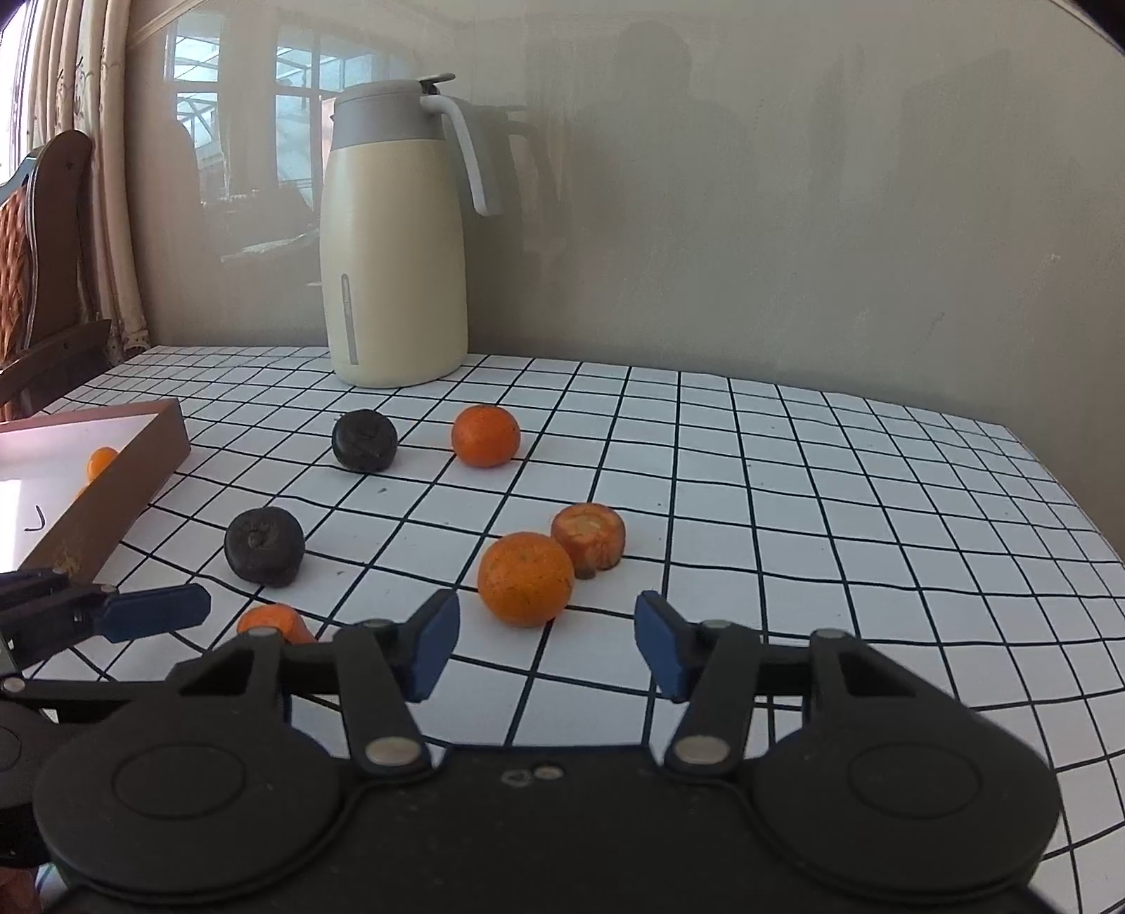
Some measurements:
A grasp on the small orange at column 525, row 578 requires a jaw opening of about 1.5 inches.
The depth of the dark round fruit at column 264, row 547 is 8.8 inches.
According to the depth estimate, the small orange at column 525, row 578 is 7.9 inches from the camera.
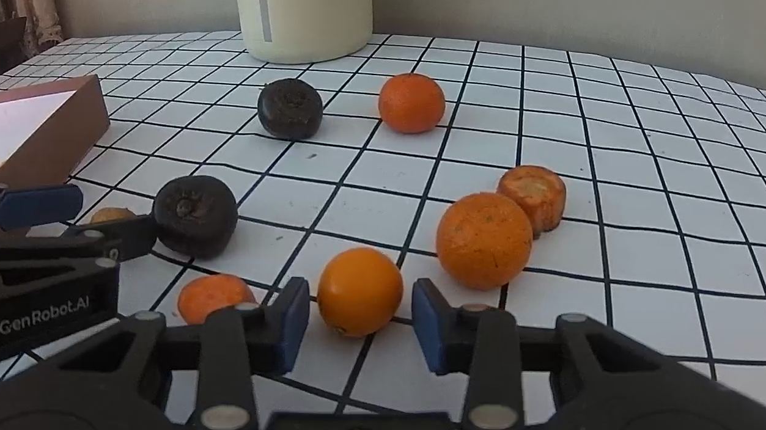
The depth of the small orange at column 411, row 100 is 10.9 inches.
